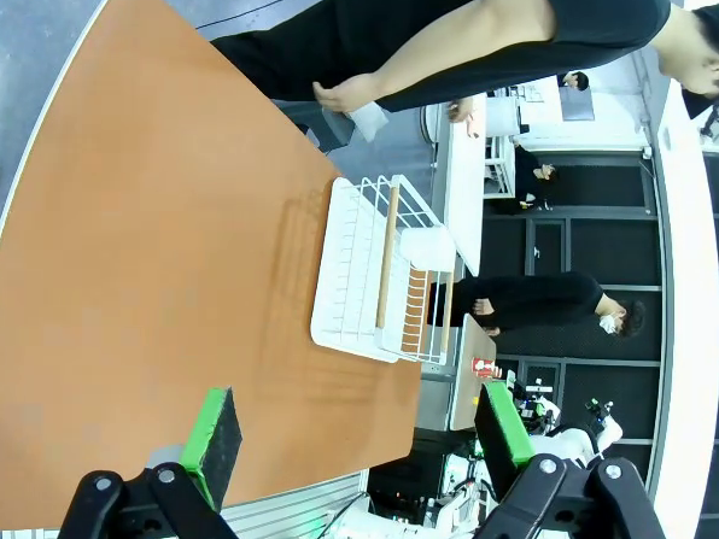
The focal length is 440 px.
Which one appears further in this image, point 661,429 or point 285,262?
point 661,429

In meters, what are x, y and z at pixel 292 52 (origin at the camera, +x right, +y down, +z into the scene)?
(-0.134, -0.442, 0.809)

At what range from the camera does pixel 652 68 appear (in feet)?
10.538

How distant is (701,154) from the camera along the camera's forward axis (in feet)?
10.220

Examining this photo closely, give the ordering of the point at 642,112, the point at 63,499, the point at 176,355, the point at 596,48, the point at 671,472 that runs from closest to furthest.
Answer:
1. the point at 63,499
2. the point at 176,355
3. the point at 596,48
4. the point at 671,472
5. the point at 642,112

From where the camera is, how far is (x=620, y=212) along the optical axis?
359.3 centimetres

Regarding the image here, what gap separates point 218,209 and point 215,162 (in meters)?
0.060

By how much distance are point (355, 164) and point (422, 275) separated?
1216mm

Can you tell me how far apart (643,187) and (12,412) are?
453.6 cm

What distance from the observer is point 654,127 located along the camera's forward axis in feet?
11.035

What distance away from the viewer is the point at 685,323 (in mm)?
2896

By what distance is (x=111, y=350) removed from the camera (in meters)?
0.385

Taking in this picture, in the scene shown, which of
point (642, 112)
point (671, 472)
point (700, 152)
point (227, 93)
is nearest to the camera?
point (227, 93)

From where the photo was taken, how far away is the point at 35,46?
0.908 metres

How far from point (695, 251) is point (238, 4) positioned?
3817 millimetres

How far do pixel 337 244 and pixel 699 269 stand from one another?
3630 mm

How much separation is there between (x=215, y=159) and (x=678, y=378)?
3.746 meters

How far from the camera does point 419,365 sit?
128.3 cm

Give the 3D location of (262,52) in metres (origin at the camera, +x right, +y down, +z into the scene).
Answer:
(-0.205, -0.463, 0.838)

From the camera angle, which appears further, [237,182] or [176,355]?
[237,182]

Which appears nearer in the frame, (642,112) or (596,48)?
(596,48)

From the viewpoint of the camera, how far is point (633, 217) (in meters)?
3.524

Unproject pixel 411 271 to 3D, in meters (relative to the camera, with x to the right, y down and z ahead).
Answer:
(0.143, 0.006, 1.189)
